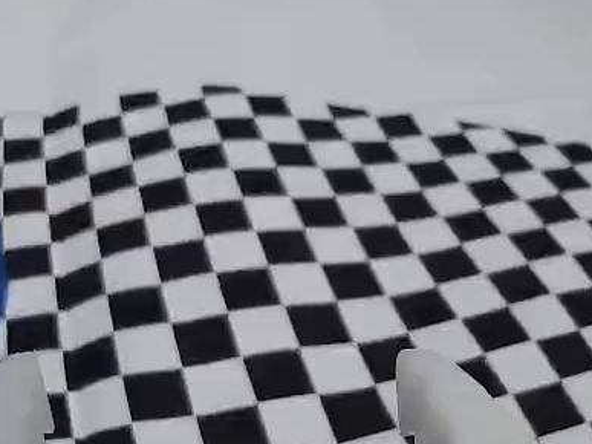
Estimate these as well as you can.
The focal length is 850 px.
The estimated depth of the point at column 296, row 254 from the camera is 0.316 m.
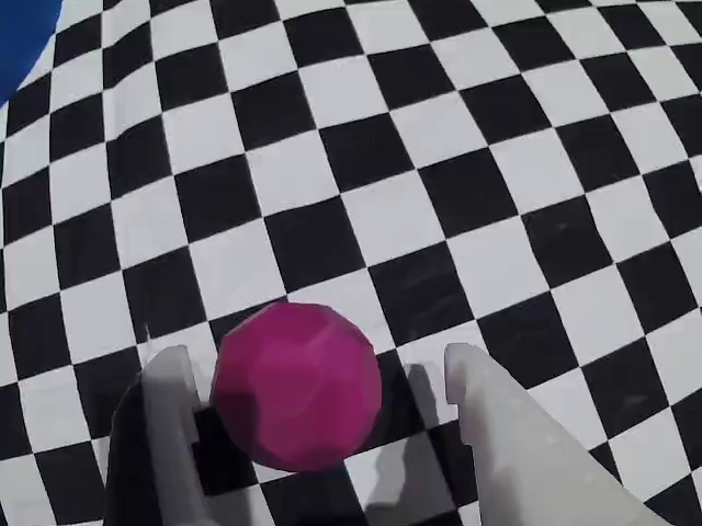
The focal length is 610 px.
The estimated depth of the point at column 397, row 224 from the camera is 0.146 m.
